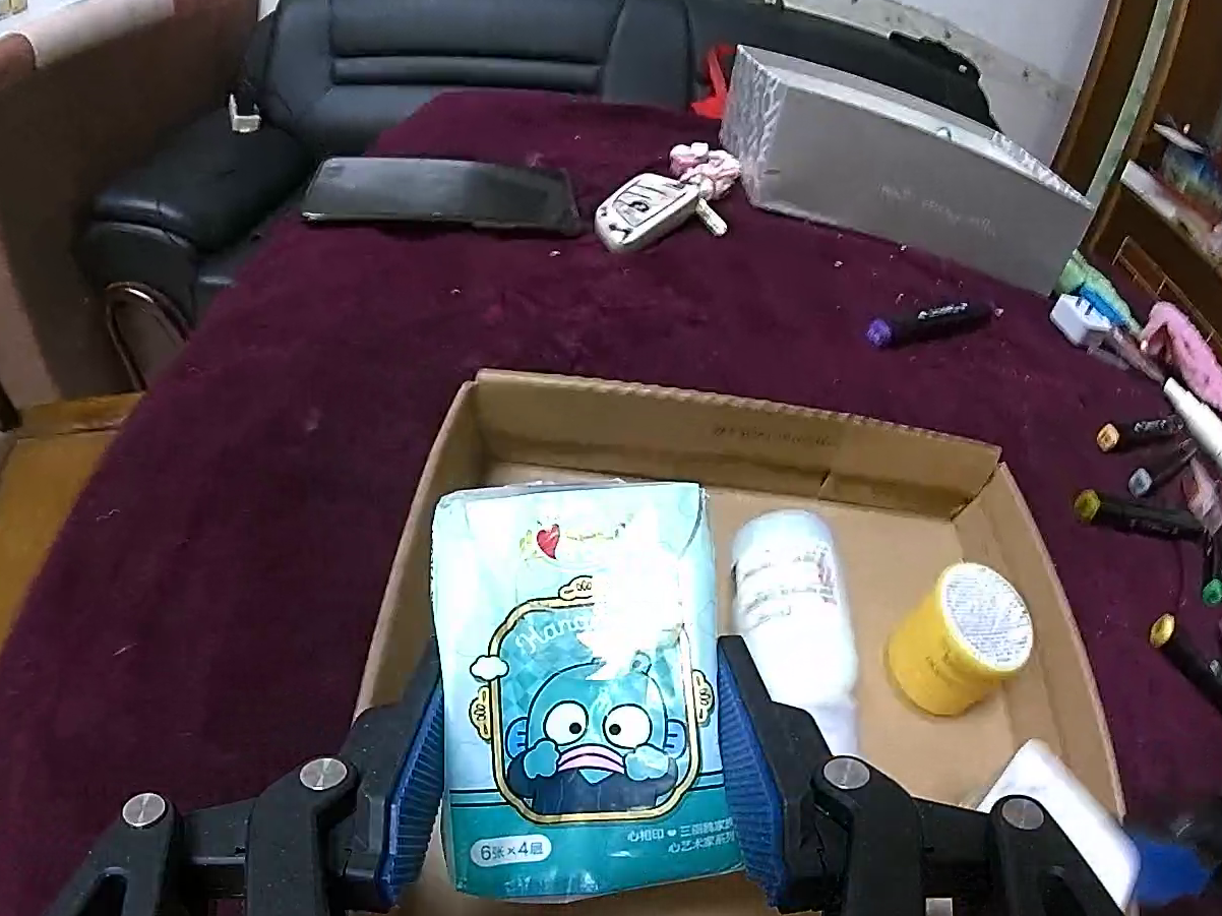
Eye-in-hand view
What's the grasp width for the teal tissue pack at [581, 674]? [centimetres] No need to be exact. 4 cm
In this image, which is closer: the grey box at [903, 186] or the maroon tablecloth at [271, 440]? the maroon tablecloth
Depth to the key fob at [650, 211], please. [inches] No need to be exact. 13 in
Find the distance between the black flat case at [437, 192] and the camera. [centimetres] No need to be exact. 32 cm
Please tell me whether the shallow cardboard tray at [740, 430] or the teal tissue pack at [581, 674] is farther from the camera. the shallow cardboard tray
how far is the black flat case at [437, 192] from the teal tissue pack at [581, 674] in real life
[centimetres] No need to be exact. 31 cm
